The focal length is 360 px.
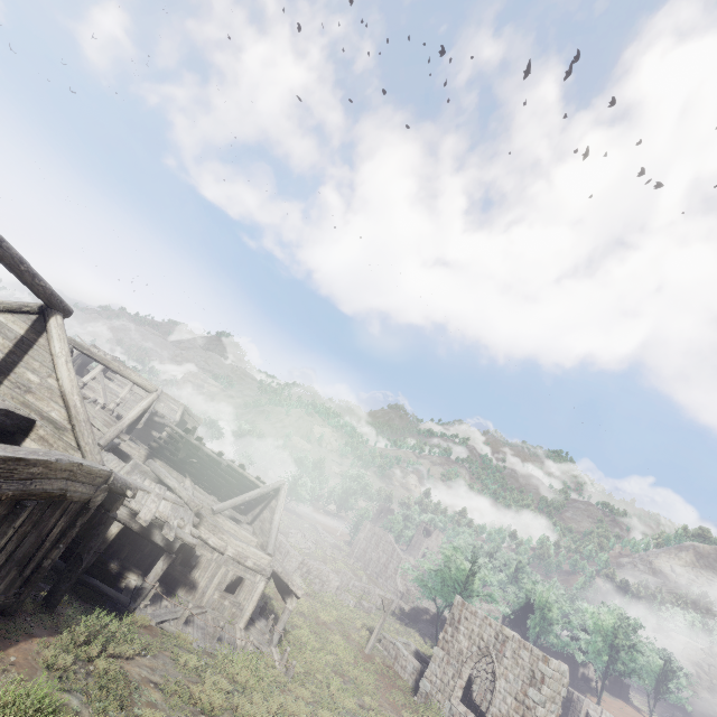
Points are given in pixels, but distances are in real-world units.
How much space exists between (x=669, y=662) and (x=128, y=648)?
6102 cm

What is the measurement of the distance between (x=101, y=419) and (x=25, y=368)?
308 inches

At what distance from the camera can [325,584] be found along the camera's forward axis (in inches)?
1308

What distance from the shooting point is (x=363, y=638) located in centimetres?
2509

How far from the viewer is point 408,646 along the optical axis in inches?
1046

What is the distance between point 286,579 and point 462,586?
78.0 ft

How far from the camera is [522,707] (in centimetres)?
1706

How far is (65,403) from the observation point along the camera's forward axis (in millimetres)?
9344

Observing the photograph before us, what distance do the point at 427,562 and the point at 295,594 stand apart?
21679 mm

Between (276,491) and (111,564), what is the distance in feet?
30.7

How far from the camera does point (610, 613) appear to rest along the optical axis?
1596 inches

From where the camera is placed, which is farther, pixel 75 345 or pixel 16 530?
pixel 75 345

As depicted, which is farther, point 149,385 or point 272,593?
point 272,593

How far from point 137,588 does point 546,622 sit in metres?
45.5

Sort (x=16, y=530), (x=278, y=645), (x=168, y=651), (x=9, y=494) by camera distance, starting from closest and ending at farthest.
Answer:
(x=9, y=494)
(x=16, y=530)
(x=168, y=651)
(x=278, y=645)

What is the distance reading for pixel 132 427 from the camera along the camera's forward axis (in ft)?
71.8

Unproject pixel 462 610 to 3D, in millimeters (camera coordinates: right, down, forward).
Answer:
(6237, 15138, 21578)

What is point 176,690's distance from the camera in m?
9.10

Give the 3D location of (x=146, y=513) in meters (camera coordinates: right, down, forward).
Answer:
(-7.79, 5.69, 13.16)

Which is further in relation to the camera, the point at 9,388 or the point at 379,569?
the point at 379,569

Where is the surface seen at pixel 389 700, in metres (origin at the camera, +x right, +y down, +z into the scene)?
(1.59, 17.65, 18.48)

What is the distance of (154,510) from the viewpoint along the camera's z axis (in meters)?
13.7

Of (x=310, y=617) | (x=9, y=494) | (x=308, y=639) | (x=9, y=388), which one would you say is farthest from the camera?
(x=310, y=617)
